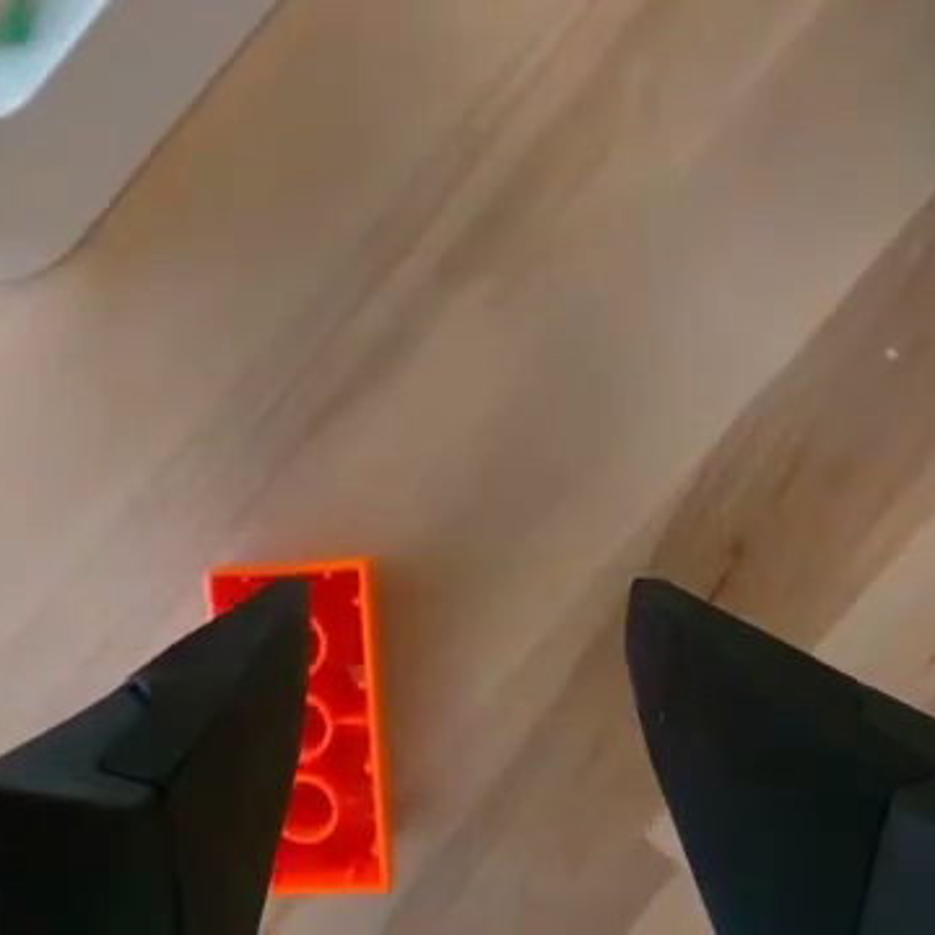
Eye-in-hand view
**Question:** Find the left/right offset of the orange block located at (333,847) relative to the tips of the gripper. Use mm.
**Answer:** Just about 24 mm to the left.

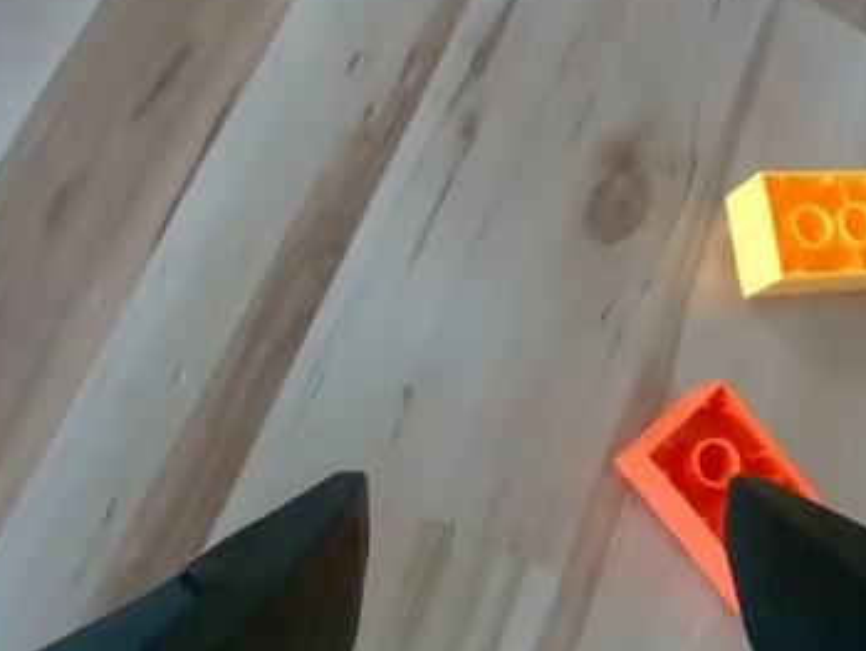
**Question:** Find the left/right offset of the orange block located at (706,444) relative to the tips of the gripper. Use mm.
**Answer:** Just about 46 mm to the right.

